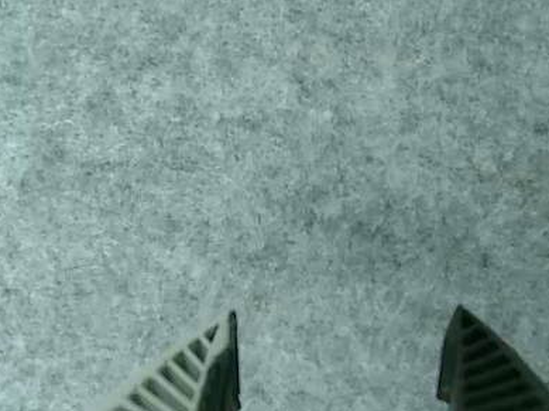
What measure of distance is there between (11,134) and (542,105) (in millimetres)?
155

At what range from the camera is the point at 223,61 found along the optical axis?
189 mm

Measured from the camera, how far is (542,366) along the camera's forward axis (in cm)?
19.1

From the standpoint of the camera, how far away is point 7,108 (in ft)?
0.61

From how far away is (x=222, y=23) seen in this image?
0.19 meters

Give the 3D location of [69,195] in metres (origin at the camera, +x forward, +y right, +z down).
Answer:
(0.184, -0.058, -0.003)

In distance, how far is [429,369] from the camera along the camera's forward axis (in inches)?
7.44

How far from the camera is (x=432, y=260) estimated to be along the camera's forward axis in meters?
0.19

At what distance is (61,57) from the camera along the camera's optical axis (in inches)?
7.37

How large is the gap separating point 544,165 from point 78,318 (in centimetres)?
14.5

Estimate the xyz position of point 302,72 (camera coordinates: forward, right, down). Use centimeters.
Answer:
(19.0, 0.8, -3.9)

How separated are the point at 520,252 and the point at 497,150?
0.03m

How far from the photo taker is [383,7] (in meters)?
0.19

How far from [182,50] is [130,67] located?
0.051 ft

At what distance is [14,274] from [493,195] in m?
0.14

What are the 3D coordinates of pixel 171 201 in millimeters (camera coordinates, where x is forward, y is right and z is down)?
(185, -29, -1)

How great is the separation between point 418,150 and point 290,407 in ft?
0.28

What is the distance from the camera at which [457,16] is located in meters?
0.19
